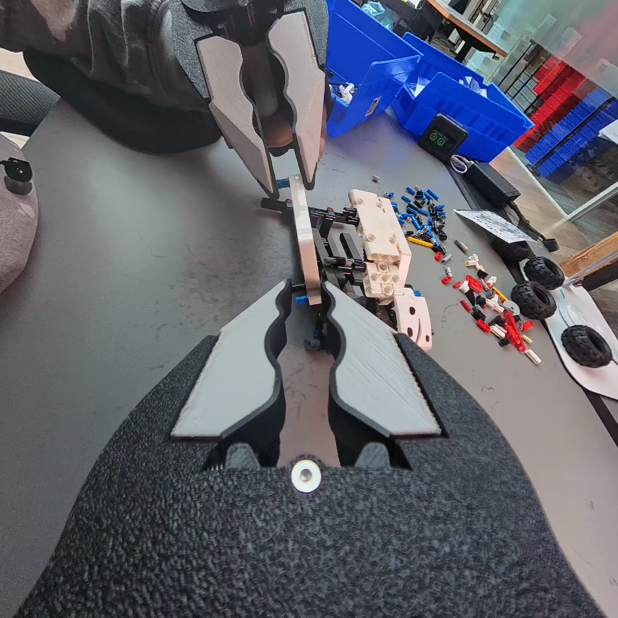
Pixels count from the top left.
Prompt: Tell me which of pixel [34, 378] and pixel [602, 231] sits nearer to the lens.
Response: pixel [34, 378]

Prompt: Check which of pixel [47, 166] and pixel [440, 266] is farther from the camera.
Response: pixel [440, 266]

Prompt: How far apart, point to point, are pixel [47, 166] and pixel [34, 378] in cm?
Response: 17.7 cm

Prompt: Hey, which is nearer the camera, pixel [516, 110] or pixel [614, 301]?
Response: pixel [516, 110]

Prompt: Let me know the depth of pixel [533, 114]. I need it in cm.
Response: 387.5 cm

